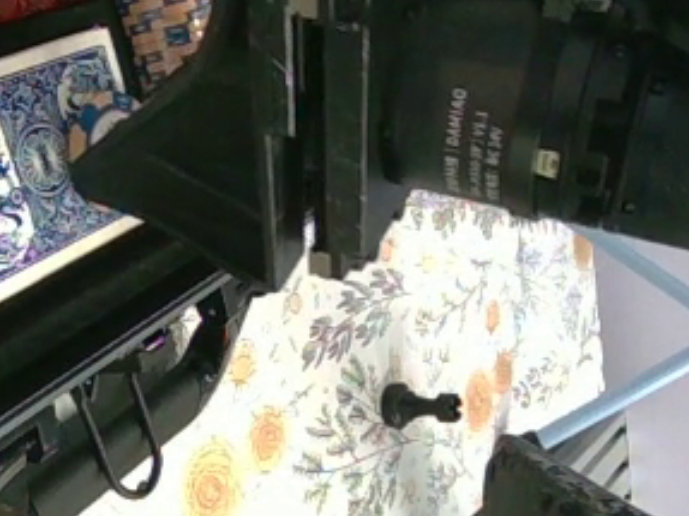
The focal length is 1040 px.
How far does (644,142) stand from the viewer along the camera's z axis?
0.232 metres

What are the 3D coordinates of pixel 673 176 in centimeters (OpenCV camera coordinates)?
(7.0, -1.7, 23.4)

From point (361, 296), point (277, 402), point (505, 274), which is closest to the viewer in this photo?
point (277, 402)

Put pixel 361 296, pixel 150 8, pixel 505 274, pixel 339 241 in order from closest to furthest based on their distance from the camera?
pixel 339 241, pixel 150 8, pixel 361 296, pixel 505 274

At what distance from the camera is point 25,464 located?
0.933ft

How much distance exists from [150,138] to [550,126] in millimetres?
115

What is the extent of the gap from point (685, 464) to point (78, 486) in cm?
65.8

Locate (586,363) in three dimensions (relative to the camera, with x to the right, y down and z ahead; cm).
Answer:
(18.3, 8.2, 81.0)

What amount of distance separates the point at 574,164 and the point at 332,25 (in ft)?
0.206

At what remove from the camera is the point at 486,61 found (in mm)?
240

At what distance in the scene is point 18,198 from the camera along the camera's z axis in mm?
299

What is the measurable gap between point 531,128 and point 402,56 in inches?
1.35

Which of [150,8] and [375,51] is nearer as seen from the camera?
[375,51]

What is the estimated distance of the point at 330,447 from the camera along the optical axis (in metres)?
0.492

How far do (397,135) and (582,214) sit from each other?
4.7cm

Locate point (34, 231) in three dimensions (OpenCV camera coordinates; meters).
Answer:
(-0.094, -0.008, 0.304)

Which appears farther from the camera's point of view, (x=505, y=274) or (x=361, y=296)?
(x=505, y=274)

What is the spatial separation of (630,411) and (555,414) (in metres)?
0.160

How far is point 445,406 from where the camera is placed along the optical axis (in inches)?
20.60

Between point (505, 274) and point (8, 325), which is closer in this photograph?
point (8, 325)

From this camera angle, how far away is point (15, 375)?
0.901 feet

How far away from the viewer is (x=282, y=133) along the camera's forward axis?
25.2cm

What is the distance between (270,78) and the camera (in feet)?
0.798
